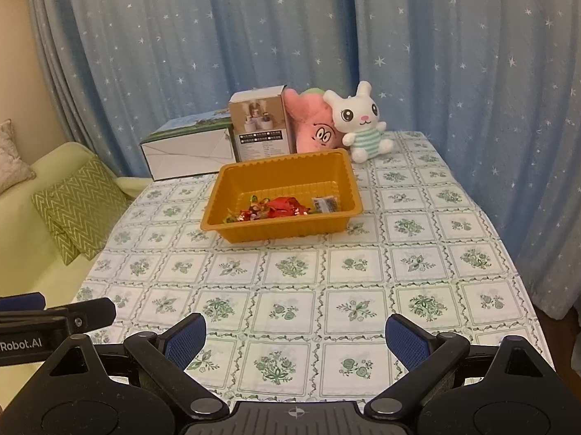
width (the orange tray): 272 mm
